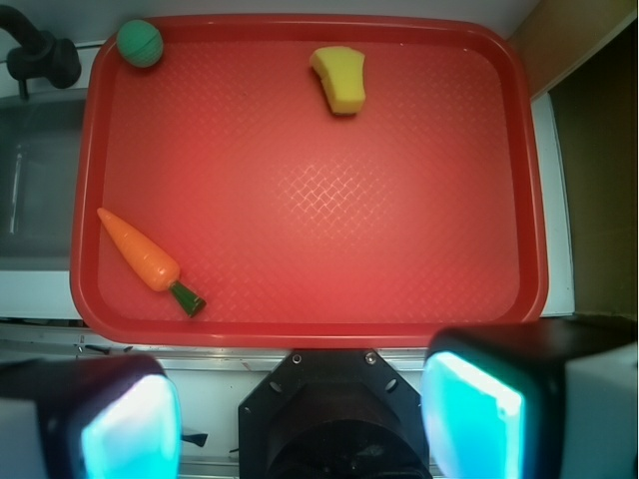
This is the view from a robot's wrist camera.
Q: Estimate how far the spot at column 363, row 93 lies from the carrot at column 142, row 257 in the physical scene. (Unit: inches)
A: 8.9
Q: Is the spot at column 42, row 183 less than 16 inches from the camera? Yes or no?
A: Yes
Q: Checking: how far is the carrot at column 142, row 257 from my camera right now? (Unit: inches)
A: 10.3
